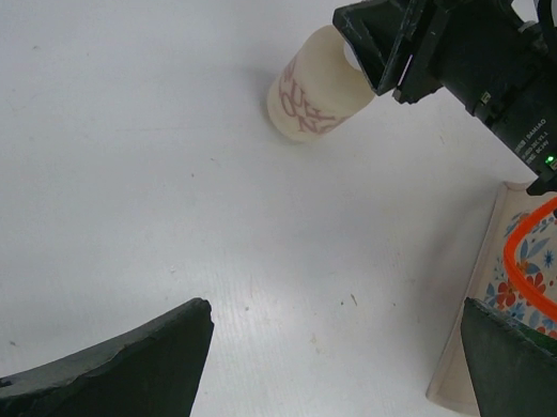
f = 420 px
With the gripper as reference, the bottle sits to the left.
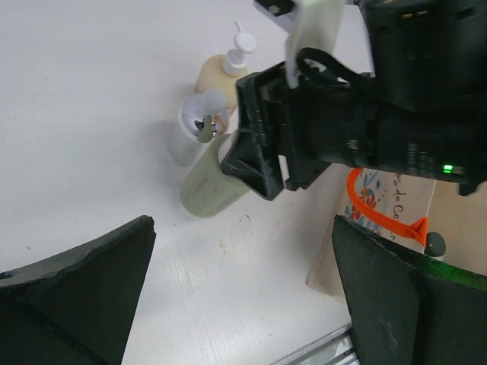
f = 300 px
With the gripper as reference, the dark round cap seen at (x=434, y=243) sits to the right.
